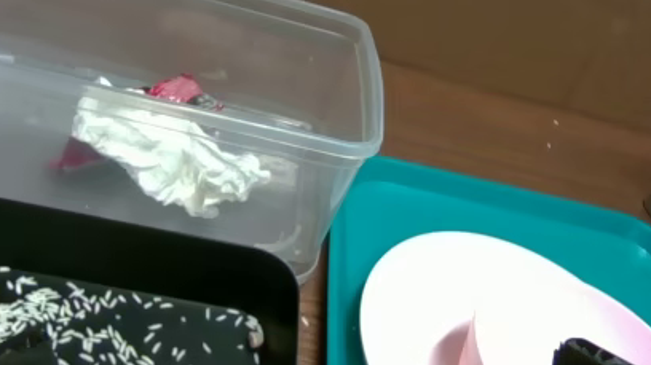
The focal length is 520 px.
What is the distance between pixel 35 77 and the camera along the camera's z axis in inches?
8.98

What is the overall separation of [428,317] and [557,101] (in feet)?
1.419

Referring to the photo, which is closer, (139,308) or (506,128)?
(139,308)

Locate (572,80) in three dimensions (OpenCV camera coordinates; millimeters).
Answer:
(290, -120, 617)

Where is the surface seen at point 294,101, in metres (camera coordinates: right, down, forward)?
(-0.026, -0.067, 0.426)

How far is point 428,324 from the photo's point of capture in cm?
30.4

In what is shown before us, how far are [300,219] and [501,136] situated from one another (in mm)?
328

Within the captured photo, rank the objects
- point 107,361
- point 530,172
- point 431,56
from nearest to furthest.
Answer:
point 107,361 → point 530,172 → point 431,56

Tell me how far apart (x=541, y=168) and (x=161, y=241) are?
0.391m

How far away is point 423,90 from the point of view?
0.578 metres

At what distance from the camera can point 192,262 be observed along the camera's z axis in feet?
0.873

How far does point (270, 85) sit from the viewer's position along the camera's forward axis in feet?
1.370

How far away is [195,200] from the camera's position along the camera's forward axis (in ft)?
0.915

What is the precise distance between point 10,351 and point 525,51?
615mm

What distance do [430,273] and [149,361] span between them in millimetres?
174

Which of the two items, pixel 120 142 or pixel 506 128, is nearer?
pixel 120 142

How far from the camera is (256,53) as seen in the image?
0.402 meters

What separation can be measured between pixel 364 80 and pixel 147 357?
196 mm

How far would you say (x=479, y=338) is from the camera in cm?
24.7

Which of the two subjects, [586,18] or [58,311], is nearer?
[58,311]

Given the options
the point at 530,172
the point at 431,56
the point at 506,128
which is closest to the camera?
the point at 530,172

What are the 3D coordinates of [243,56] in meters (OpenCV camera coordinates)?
(-0.065, -0.099, 0.404)

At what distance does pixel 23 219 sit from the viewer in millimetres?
250
